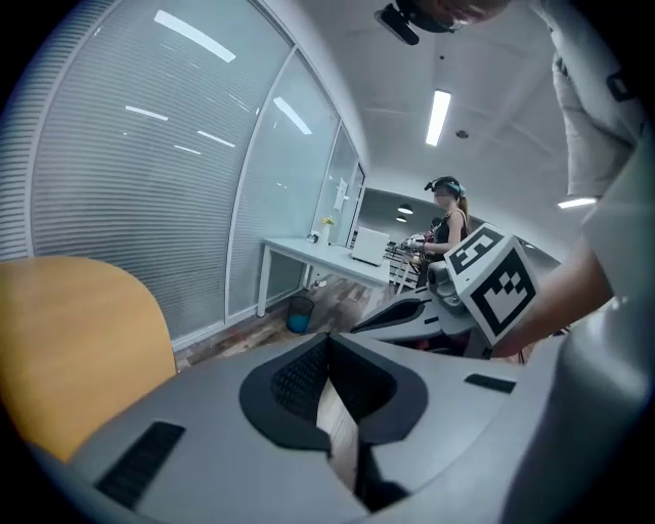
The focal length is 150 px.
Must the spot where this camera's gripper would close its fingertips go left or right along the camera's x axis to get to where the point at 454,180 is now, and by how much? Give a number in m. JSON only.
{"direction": "right", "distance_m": 1.001}

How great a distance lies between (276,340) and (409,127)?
153.96 inches

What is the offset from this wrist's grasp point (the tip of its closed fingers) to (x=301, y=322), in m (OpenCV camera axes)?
(-0.250, 0.482, 1.189)

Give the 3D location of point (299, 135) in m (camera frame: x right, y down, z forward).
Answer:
(-0.255, -1.092, 1.108)

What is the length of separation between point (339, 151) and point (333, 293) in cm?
191.8

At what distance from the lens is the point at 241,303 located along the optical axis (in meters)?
1.198

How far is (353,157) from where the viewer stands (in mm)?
2212

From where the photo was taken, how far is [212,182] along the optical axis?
2.278 feet

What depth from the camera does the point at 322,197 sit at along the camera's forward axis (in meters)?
1.826

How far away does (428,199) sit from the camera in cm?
284.2

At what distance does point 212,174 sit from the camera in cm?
67.5

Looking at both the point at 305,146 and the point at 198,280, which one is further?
the point at 305,146

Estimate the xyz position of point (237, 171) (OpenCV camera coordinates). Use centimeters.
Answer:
(-56.7, -56.7, 80.6)

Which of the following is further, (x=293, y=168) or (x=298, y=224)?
(x=298, y=224)

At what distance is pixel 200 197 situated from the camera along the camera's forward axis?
66.4 cm

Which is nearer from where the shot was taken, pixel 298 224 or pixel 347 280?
pixel 298 224

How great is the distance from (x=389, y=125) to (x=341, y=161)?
1.748 meters

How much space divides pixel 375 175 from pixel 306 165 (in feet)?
7.829

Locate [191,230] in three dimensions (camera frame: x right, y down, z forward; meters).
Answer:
(-0.759, -0.174, 0.686)

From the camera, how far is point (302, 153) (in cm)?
123.1

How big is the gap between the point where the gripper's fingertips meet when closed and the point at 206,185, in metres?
1.000

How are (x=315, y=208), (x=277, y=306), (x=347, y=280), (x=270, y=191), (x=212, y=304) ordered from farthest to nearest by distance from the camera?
1. (x=347, y=280)
2. (x=315, y=208)
3. (x=277, y=306)
4. (x=270, y=191)
5. (x=212, y=304)

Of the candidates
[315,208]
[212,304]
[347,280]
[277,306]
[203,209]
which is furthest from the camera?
[347,280]

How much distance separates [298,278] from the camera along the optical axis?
1891 mm

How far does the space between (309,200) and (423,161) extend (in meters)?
2.886

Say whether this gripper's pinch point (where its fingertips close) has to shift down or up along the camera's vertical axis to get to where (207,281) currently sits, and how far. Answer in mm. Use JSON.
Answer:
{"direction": "down", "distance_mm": 78}

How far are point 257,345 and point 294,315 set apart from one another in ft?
1.255
